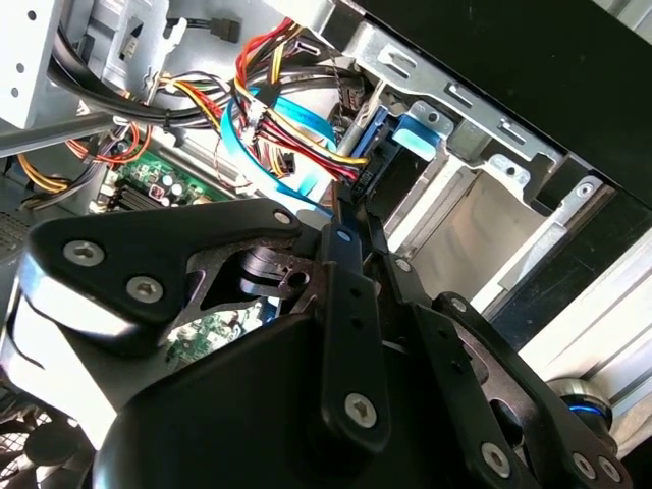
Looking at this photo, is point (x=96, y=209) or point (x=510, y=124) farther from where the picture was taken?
I'd go with point (x=96, y=209).
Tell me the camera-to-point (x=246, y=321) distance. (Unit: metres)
The depth is 0.360 m.
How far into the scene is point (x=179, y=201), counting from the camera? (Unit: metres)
I'd estimate 0.319 m.
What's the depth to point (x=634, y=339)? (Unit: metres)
The camera is 0.347 m from point (x=634, y=339).
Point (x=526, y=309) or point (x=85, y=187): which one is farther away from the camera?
Point (x=85, y=187) is the more distant one.
